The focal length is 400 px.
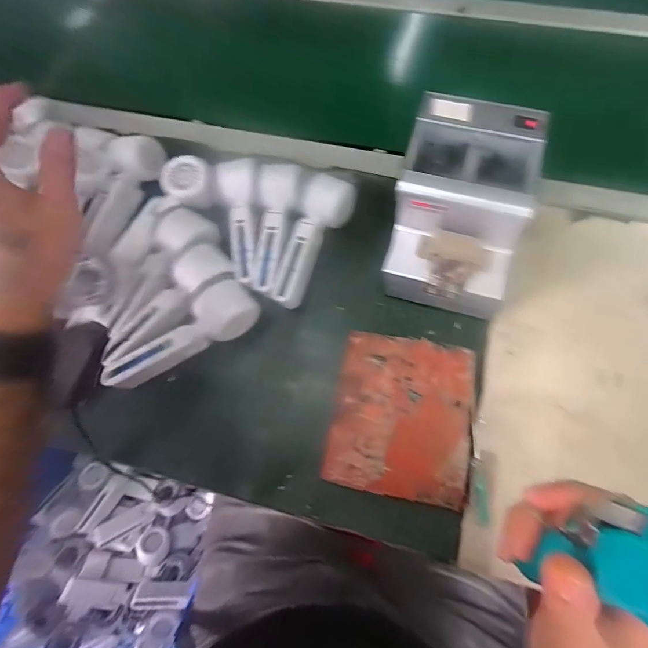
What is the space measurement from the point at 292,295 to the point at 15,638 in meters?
0.836

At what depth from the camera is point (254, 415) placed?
478 millimetres

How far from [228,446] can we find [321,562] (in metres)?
0.236

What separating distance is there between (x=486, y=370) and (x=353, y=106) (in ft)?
3.124

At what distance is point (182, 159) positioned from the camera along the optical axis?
0.499 metres

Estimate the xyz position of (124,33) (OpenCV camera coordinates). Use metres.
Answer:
(-0.309, -0.457, 0.619)

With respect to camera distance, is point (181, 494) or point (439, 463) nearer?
point (439, 463)

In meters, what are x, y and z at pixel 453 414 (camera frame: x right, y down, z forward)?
(0.126, 0.084, 0.387)

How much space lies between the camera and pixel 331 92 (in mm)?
1023

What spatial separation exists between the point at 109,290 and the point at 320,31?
868 mm

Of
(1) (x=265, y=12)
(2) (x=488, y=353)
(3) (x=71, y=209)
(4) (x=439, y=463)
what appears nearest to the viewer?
(3) (x=71, y=209)

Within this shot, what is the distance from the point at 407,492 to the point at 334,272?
251 mm

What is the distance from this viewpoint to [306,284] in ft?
1.567

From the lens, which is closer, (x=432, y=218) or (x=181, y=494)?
(x=432, y=218)

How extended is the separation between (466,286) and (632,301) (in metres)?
0.213

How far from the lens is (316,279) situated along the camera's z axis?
1.593 ft

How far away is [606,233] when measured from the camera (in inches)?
16.89

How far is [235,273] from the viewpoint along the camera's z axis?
18.34 inches

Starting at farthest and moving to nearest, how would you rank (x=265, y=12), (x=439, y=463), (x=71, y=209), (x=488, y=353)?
(x=265, y=12) → (x=488, y=353) → (x=439, y=463) → (x=71, y=209)

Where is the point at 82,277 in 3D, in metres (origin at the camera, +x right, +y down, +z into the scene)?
(-0.250, -0.054, 0.460)

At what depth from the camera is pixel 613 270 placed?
43.0 centimetres

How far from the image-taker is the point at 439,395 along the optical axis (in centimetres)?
39.3

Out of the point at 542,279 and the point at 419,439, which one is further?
the point at 542,279
